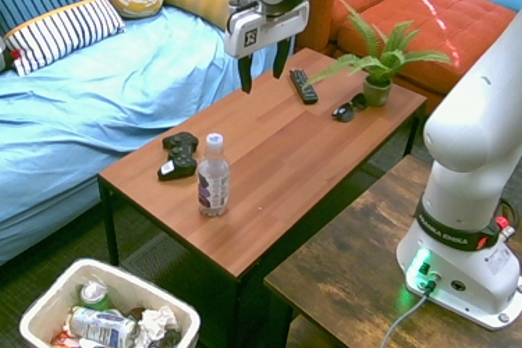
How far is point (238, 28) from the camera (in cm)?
97.9
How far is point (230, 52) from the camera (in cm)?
100.8
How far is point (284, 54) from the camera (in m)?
1.116
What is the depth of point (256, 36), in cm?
101.9
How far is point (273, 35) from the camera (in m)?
1.050
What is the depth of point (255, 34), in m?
1.013
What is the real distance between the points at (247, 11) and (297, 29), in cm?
14.6
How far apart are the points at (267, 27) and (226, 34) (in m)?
0.086
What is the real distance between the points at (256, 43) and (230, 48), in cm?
5.6
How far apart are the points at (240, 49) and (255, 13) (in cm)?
7.1
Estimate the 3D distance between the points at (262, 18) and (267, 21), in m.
0.023
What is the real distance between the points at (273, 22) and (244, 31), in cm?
8.0
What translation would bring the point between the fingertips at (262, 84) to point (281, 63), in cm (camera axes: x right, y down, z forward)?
3.9, -4.2, -0.7
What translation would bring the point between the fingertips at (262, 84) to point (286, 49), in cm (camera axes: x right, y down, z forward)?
4.5, -6.9, -2.0
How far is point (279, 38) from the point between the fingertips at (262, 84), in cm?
11.0
